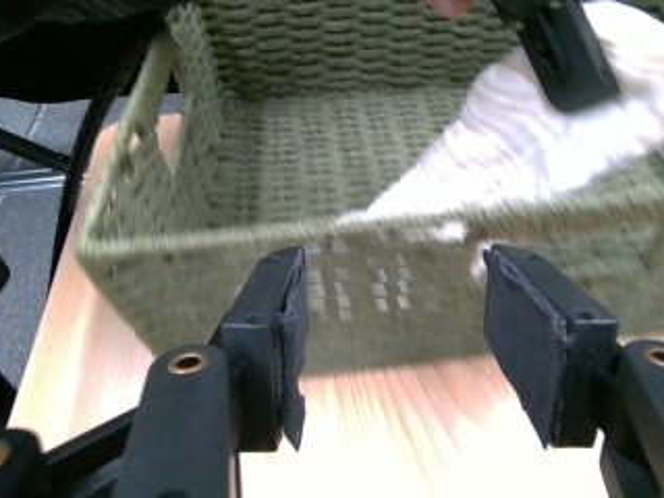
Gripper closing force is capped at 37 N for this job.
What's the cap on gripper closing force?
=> The gripper closing force is capped at 37 N.
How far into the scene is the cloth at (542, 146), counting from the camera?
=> 7.2 inches
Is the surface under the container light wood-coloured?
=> Yes, it's a pale wood-coloured surface.
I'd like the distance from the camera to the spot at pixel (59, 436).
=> 9.3 inches
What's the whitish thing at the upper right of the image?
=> a crumpled piece of fabric
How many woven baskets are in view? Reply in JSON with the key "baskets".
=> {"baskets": 1}
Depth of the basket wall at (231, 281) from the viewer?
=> 7.0 inches
